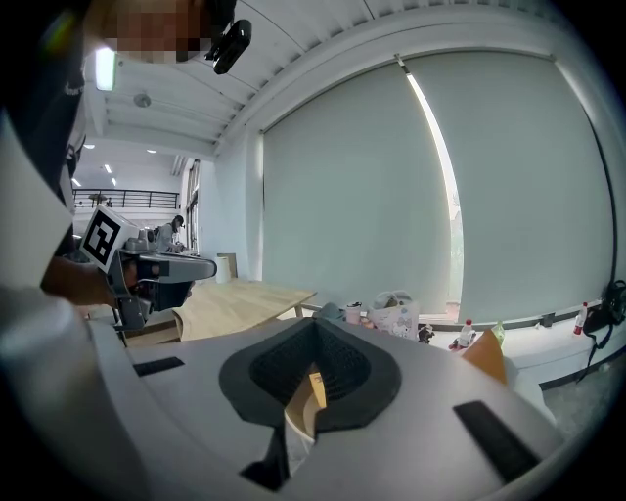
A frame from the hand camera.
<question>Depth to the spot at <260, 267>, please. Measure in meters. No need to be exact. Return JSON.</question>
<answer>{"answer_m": 1.67}</answer>
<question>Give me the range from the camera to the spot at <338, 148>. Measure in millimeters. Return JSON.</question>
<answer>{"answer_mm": 1078}</answer>
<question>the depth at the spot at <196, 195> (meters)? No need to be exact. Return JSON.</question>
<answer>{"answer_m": 4.20}</answer>
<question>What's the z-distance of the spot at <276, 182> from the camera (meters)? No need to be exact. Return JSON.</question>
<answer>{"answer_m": 1.52}</answer>
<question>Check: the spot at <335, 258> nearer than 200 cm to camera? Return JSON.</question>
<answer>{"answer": true}</answer>
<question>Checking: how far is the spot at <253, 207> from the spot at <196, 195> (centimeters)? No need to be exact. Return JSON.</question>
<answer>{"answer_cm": 453}</answer>
